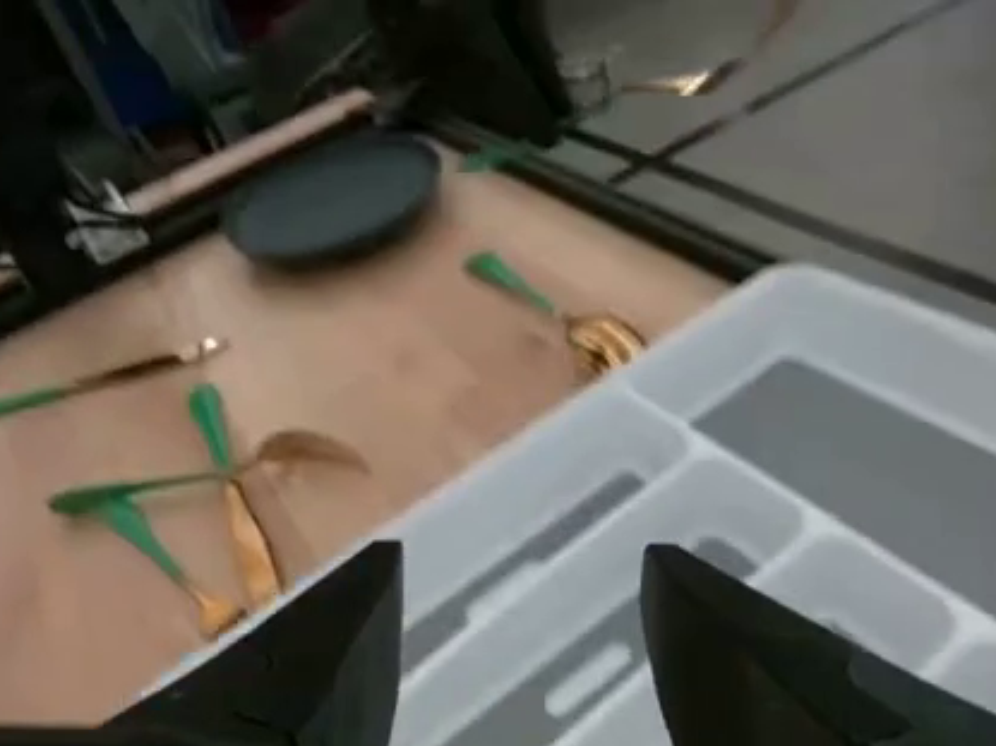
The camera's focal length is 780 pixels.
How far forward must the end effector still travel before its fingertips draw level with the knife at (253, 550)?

0.276 meters ahead.

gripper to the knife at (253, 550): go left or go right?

I'm going with left.

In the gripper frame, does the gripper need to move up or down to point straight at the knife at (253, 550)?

Move down.

